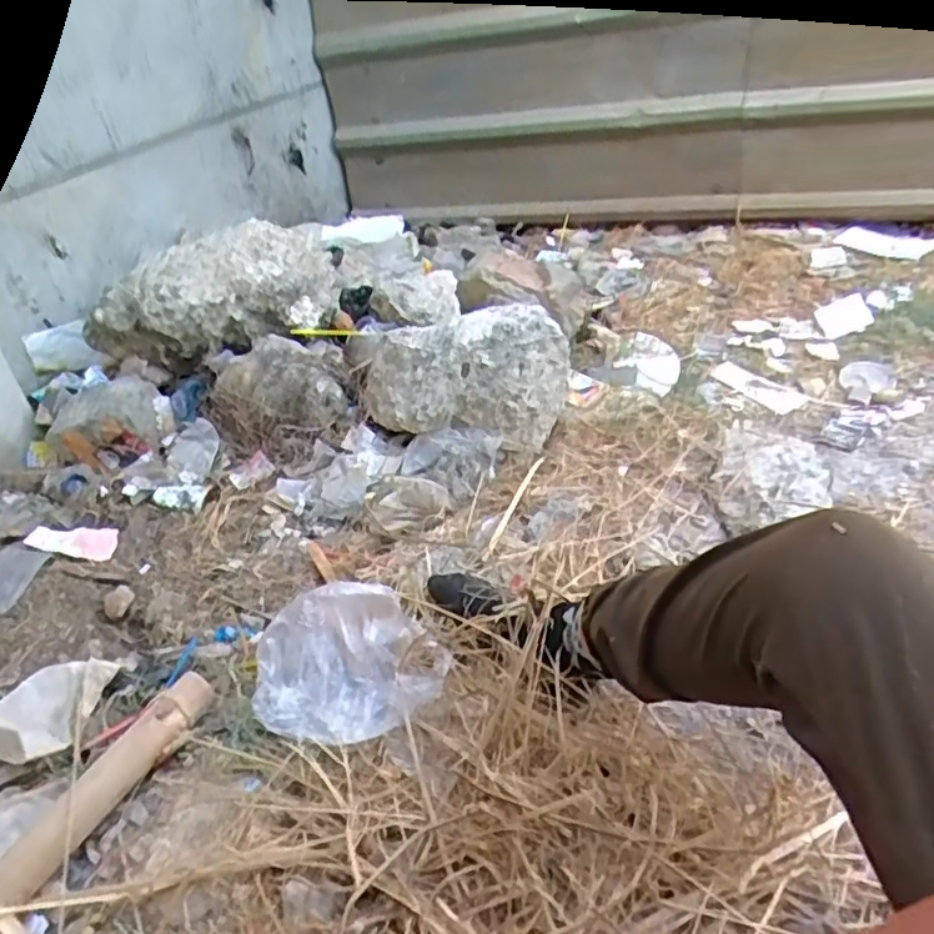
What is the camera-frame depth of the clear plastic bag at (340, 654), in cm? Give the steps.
Edges: (256, 663), (450, 663)
Physical size parallel to the image plane ≈ 22.3 cm
Size in pixels = 450 - 256 = 194 px
Focal length ≈ 720 px
Distance from the camera = focal length · physical size / size in pixels = 720 · 22.3 / 194 = 82.8 cm
